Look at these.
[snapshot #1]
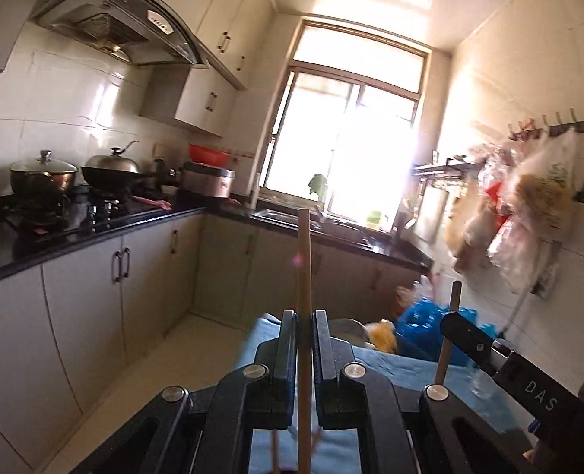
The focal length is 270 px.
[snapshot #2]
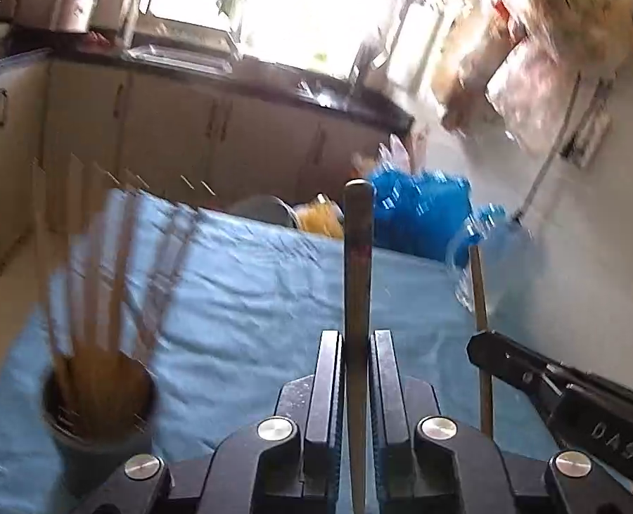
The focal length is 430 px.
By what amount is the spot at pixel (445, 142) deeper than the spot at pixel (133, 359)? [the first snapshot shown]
0.54 m

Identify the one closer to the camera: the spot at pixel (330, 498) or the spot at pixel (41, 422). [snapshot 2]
the spot at pixel (330, 498)

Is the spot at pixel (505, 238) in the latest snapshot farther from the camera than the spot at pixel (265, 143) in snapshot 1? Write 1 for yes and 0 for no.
0

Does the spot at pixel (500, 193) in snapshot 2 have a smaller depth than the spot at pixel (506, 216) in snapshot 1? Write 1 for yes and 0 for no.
0

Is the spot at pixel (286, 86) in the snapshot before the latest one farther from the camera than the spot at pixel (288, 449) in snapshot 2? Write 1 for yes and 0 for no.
1

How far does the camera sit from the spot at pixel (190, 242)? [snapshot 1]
1.49 m

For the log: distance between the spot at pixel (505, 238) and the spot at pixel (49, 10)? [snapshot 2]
1.63 m

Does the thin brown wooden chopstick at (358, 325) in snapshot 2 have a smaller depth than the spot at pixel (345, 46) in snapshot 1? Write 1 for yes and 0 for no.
1

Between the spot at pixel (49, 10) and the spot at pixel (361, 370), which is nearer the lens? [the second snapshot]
the spot at pixel (361, 370)

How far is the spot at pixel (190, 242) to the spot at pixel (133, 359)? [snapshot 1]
0.75 m

